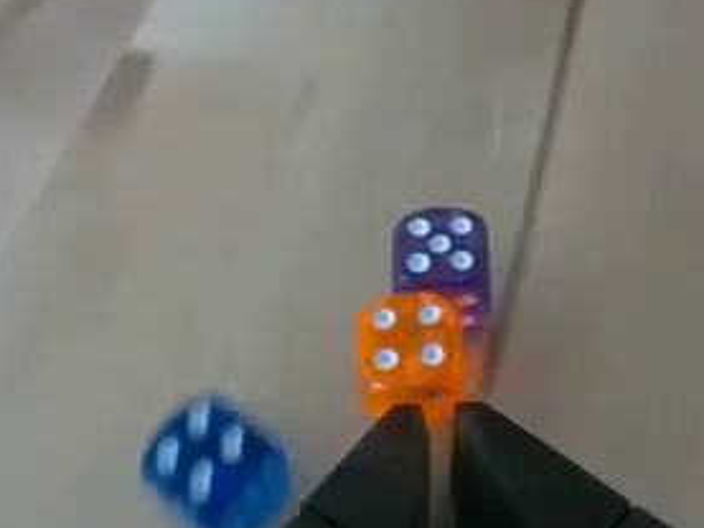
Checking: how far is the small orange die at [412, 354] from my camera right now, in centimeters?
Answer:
Approx. 10.7cm.
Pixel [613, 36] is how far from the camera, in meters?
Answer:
Approx. 0.148m.
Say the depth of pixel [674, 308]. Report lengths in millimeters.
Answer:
Approx. 117mm.
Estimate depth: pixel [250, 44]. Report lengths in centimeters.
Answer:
Approx. 16.2cm.
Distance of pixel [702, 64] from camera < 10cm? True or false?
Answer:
False.
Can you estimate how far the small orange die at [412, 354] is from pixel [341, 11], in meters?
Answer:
Approx. 0.084m.
